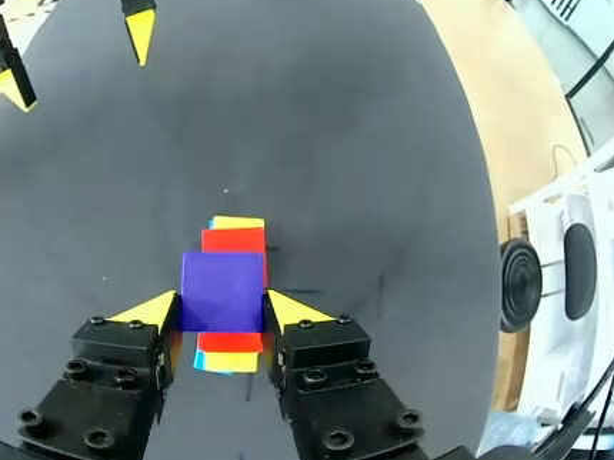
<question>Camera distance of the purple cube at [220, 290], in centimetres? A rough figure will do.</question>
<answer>11 centimetres.</answer>
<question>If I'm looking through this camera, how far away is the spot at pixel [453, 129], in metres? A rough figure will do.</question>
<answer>0.36 metres.</answer>
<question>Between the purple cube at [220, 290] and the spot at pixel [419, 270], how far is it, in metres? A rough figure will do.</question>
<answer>0.24 metres.</answer>
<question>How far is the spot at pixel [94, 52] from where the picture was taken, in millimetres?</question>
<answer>265 millimetres.</answer>
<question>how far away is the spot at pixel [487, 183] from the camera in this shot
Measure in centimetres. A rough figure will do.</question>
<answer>35 centimetres.</answer>
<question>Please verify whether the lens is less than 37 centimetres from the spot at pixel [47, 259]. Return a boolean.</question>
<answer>True</answer>
